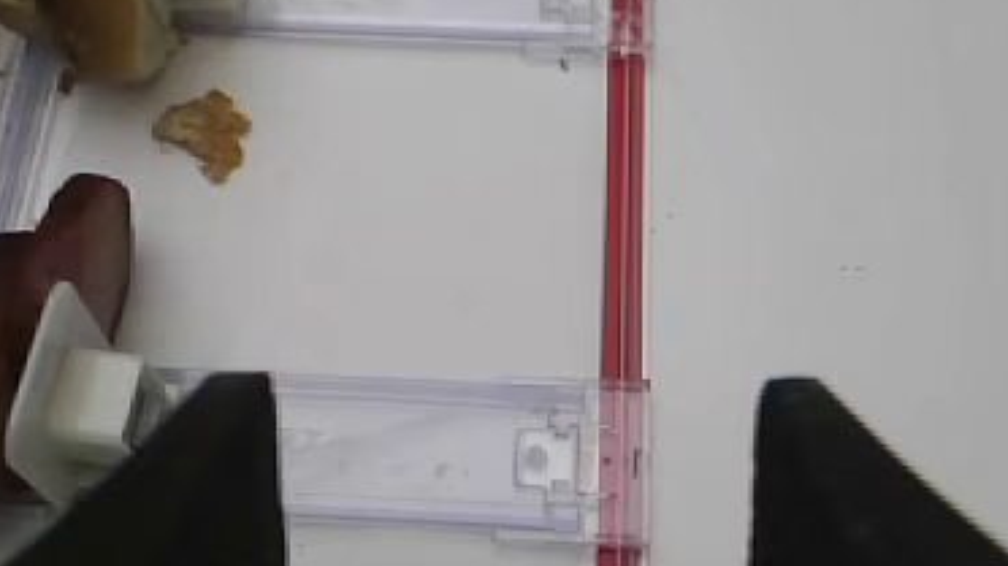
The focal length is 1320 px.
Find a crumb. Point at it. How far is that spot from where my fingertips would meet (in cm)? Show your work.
Where the fingertips would meet: pixel (517, 479), depth ≈ 11.9 cm
Crumb: pixel (207, 125), depth ≈ 35.9 cm
Forward = object depth - fingertip depth = 35.9 - 11.9 = 24.0 cm
Right of the fingertips ≈ -8.5 cm
Down from the fingertips ≈ -3.0 cm
Distance = sqrt(forward^2 + right^2 + down^2) = sqrt(24.0^2 + (-8.5)^2 + (-3.0)^2) = 25.6 cm
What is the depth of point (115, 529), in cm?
8.9
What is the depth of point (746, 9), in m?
0.373
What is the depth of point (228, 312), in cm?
33.5
